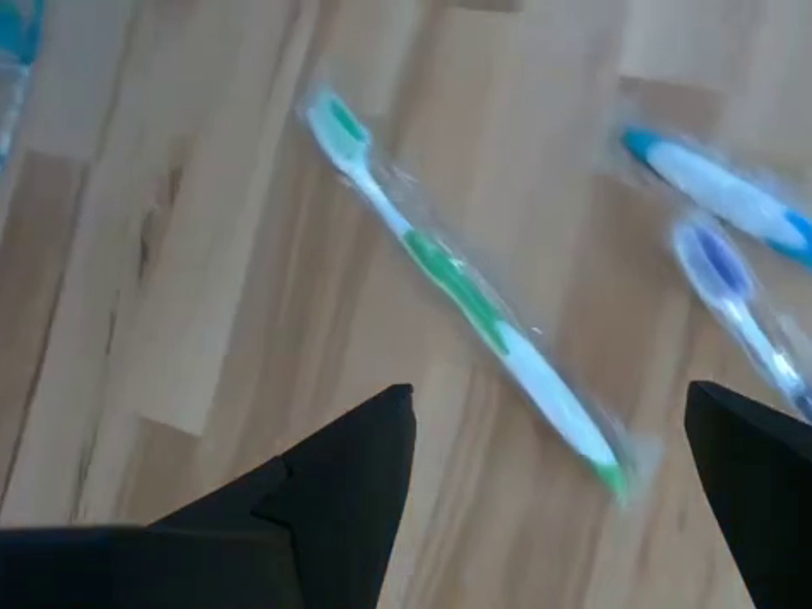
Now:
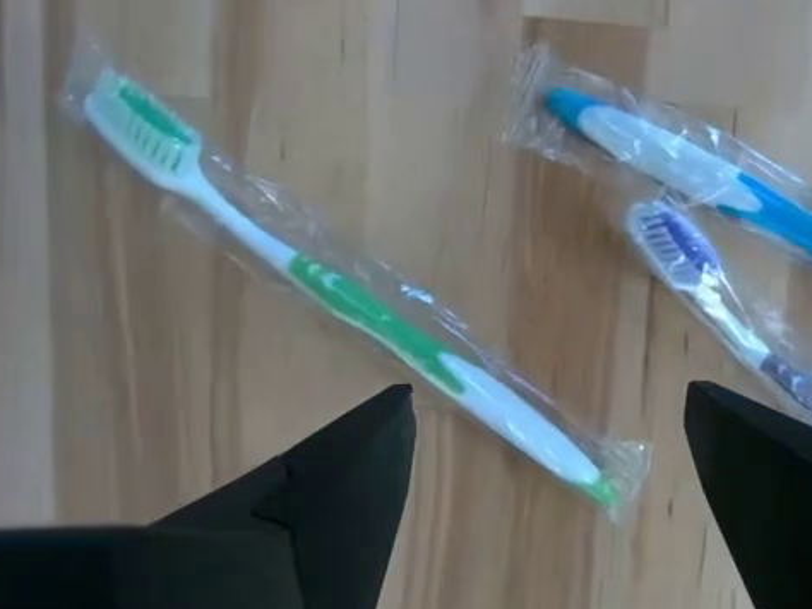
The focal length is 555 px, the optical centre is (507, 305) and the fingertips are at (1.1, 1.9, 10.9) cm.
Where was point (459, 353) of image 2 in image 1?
[511, 322]
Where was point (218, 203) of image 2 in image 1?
[371, 184]
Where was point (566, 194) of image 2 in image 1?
[628, 213]
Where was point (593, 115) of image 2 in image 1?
[659, 151]
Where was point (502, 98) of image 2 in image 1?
[594, 134]
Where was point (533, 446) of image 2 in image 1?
[560, 419]
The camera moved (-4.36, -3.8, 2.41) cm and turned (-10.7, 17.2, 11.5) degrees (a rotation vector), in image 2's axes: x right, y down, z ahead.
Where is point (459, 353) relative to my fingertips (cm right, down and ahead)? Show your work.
In image 1: (511, 322)
Lens distortion: small
With the camera's turn undone = (511, 322) rotated by (10.7, -17.2, -11.5) degrees = (332, 232)
Shift in x = 332 − 459 = -127 px
Pixels from centre = 332 − 507 = -175 px
Depth = (focal length × move right − pixels from centre × move ahead) ÷ shift = (555 × (-4.36) − (-175) × 2.41) ÷ (-127) = (-2419.8 − (-421.75)) ÷ (-127) = -1998.05 ÷ (-127) = 15.7 cm
Right of the camera = (x − centre x) × depth ÷ focal length = (459 − 507) × 15.7 ÷ 555 = -1.4 cm
Down from the camera = (y − centre y) × depth ÷ focal length = (353 − 305) × 15.7 ÷ 555 = 1.4 cm
From the fingertips = (right, down, depth) − fingertips = (-1.4, 1.4, 15.7) − (1.1, 1.9, 10.9) = (-2.5, -0.5, 4.8) cm
Between the fingers? no
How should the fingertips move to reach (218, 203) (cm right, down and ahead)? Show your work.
In image 1: (371, 184)
Lens distortion: small
With the camera's turn undone = (371, 184) rotated by (10.7, -17.2, -11.5) degrees = (119, 98)
Shift in y = 98 − 203 = -105 px
Pixels from centre = 98 − 305 = -207 px
Depth = (focal length × move down − pixels from centre × move ahead) ÷ shift = (555 × (-3.8) − (-207) × 2.41) ÷ (-105) = (-2109 − (-498.87)) ÷ (-105) = -1610.13 ÷ (-105) = 15.3 cm
Right of the camera ≈ -8.1 cm
Down from the camera ≈ -2.9 cm
From the fingertips = (right, down, depth) − fingertips = (-8.1, -2.9, 15.3) − (1.1, 1.9, 10.9) = (-9.2, -4.8, 4.4) cm
Between the fingers? no
